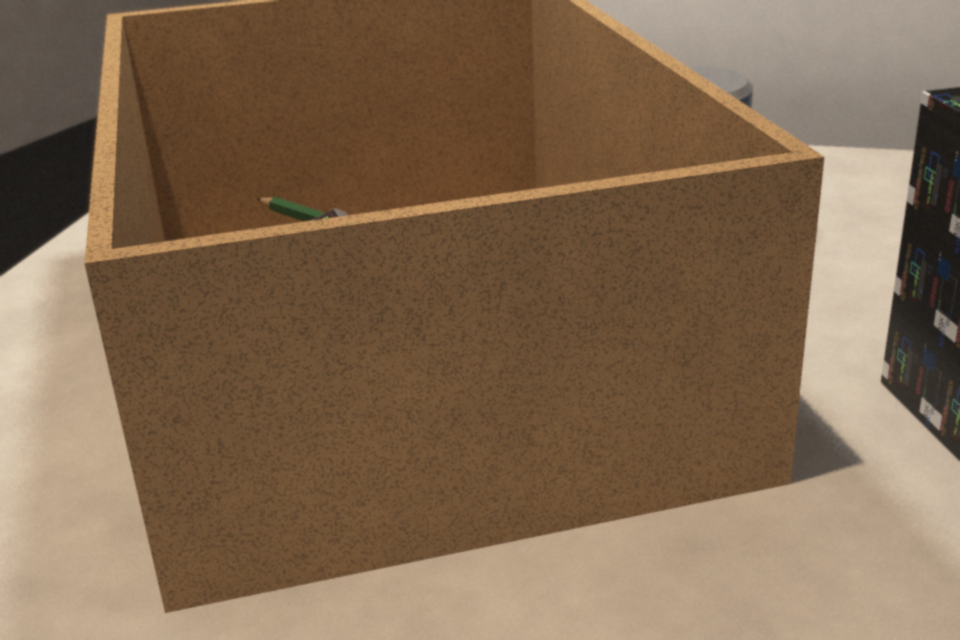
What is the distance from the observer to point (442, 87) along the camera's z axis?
83.8 centimetres

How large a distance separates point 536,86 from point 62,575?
48.9 centimetres

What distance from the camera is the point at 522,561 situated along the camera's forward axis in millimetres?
525

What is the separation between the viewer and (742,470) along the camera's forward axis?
1.818ft

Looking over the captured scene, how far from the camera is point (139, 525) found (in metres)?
0.560

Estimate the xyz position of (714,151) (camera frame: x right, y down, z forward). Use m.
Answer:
(0.115, -0.083, 0.568)

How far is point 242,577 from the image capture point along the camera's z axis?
0.507m

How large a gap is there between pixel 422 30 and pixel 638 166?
0.743 feet

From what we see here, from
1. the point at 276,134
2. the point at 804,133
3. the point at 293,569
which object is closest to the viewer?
the point at 293,569

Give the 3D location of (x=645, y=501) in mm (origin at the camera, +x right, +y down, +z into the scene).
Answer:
(78, 86, 547)

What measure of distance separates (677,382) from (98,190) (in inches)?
10.43

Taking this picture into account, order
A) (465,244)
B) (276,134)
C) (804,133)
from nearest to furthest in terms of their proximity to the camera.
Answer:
(465,244) → (276,134) → (804,133)

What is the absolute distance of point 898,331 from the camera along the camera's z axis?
24.26 inches

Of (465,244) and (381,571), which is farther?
(381,571)

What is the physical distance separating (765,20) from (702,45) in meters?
0.060

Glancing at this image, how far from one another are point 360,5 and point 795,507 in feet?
1.496

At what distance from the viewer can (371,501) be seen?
1.662 ft

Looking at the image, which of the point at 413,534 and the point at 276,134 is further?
the point at 276,134

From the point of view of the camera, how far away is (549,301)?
0.483 meters

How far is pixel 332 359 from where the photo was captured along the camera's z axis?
0.469m

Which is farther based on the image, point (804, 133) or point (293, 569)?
point (804, 133)

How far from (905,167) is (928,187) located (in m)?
0.373

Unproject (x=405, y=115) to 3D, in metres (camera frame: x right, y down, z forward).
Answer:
(-0.054, -0.149, 0.840)
